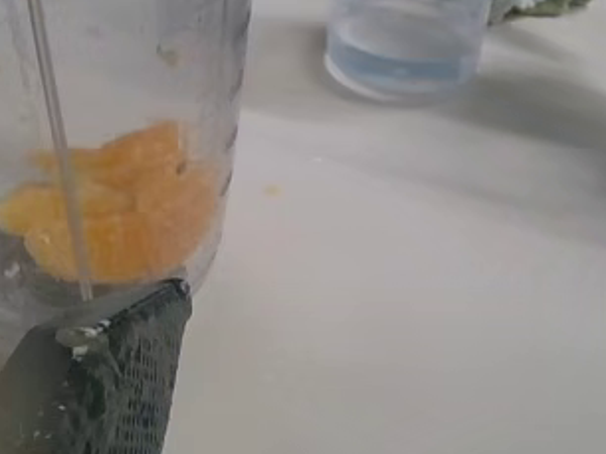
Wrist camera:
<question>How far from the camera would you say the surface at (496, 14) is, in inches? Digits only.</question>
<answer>18.8</answer>
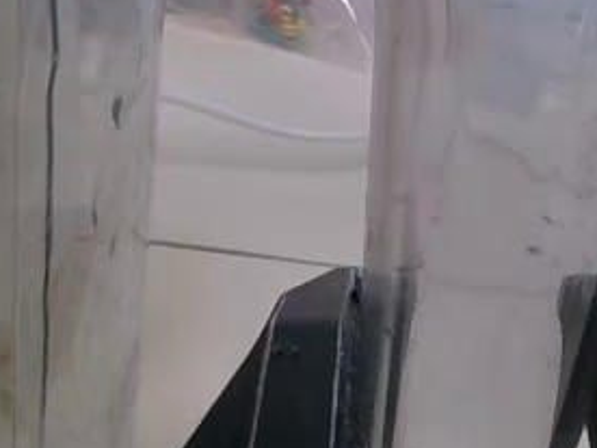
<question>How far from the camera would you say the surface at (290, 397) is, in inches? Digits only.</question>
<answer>2.8</answer>
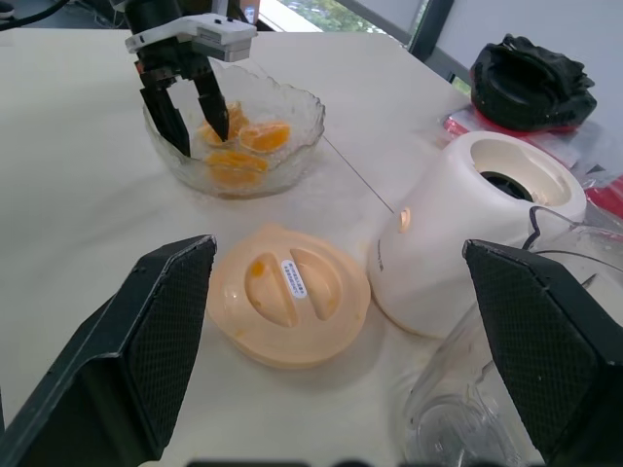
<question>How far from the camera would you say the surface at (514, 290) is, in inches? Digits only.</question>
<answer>3.1</answer>
